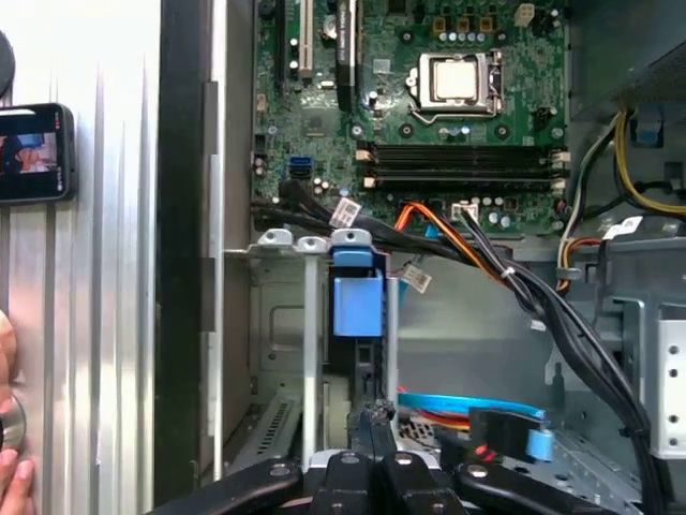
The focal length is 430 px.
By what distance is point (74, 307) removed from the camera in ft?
1.154

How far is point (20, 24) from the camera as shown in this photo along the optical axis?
13.92 inches

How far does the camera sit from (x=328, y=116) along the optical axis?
13.11 inches

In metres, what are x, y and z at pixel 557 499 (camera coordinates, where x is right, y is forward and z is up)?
(0.050, 0.097, -0.055)

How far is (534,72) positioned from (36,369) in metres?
0.475

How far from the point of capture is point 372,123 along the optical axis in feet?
1.092

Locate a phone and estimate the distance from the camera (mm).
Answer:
(34, 150), 341 mm

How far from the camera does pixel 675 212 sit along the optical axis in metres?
0.285

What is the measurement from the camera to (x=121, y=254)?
0.351 meters

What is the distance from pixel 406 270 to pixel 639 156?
0.728 ft

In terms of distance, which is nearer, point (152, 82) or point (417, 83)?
point (417, 83)

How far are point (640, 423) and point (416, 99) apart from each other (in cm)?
25.7

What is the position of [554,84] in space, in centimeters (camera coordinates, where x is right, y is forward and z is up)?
(16.7, 33.2, 14.1)

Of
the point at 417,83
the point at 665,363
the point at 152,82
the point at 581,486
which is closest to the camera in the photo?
the point at 665,363

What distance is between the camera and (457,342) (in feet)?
1.141

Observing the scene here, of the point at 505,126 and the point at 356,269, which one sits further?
the point at 505,126

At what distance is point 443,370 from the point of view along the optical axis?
34.7 cm

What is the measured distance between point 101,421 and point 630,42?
481 mm
